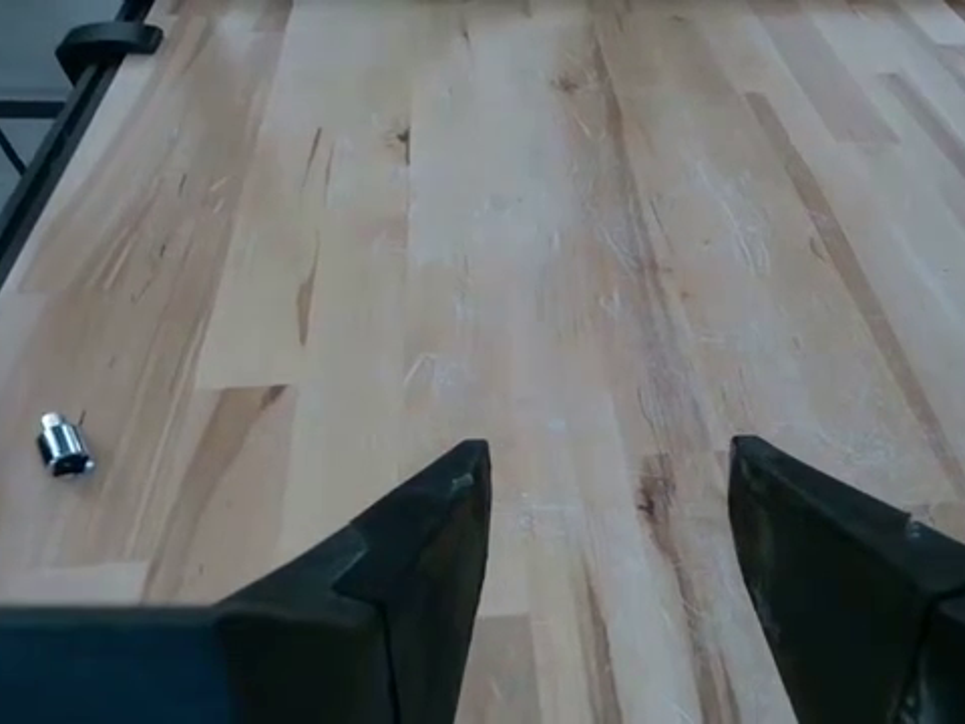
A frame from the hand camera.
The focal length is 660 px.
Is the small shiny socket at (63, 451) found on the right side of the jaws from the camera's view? No
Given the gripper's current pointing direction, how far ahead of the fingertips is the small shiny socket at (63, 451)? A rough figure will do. Approx. 12 cm
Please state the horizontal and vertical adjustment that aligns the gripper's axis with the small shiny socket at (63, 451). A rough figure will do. 19 cm to the left; 6 cm down
